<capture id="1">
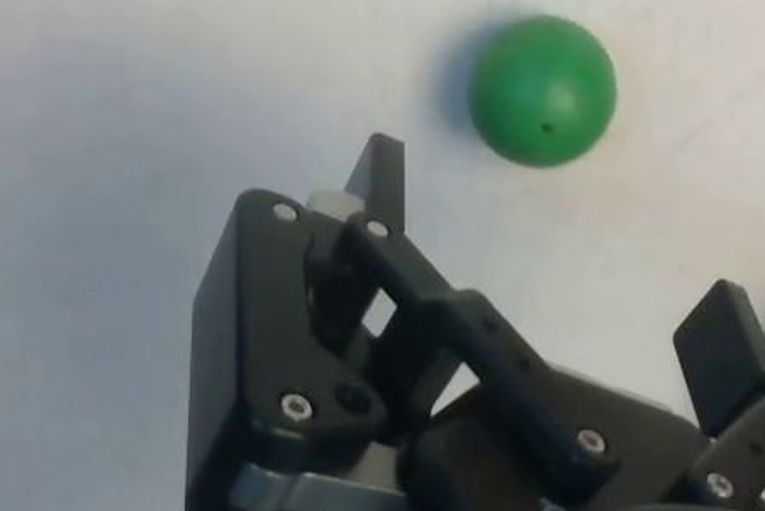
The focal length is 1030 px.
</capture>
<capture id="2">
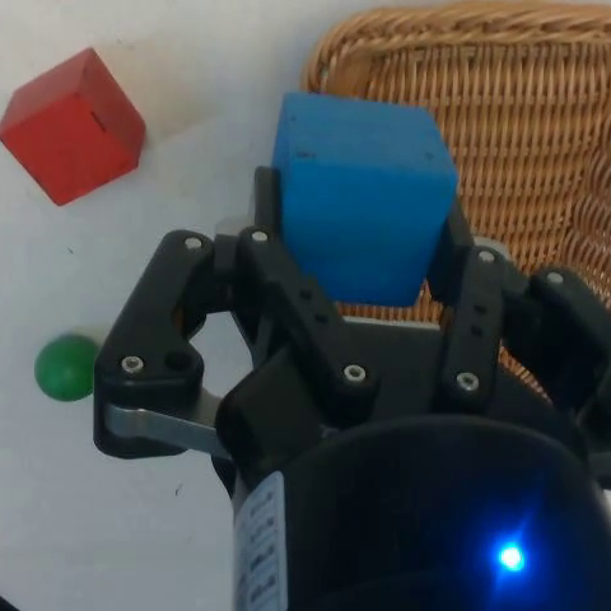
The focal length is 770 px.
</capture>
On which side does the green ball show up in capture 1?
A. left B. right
B.
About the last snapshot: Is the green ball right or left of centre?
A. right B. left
B.
